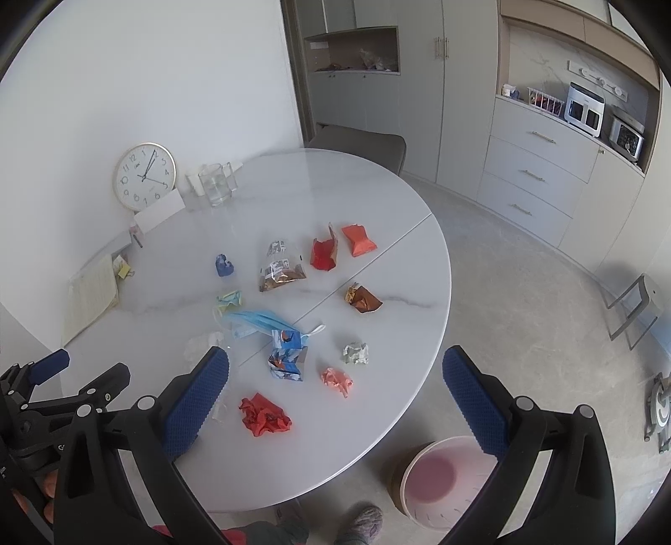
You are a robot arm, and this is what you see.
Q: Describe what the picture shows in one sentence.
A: A gripper is held over a white table scattered with crumpled wrappers and other small items, with a bin on the floor beside it and pale cabinets in the background.
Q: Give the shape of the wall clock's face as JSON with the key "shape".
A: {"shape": "round"}
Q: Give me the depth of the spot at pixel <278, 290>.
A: approx. 50.4 cm
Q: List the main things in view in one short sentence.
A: In view are a table, wrappers, a clock, a glass mug, a bin, a chair, a stool, cabinets and black gripper fingers with blue pads.
